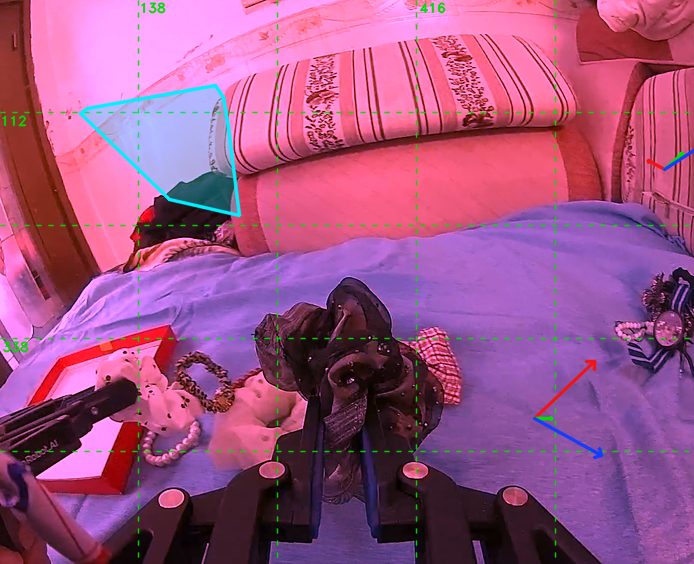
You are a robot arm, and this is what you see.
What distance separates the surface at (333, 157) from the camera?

24.0 inches.

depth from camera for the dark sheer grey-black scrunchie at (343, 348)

4.3 inches.

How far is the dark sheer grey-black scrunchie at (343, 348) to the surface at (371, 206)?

20.9 inches.

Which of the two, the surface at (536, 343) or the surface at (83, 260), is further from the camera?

The surface at (83, 260).

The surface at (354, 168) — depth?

23.7 inches.

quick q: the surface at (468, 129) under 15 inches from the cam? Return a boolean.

False

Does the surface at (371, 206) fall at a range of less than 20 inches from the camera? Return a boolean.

False

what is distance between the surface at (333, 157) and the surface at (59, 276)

46.0 inches.

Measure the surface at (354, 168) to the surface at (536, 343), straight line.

18.3 inches.

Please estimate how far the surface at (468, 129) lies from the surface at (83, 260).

56.3 inches.

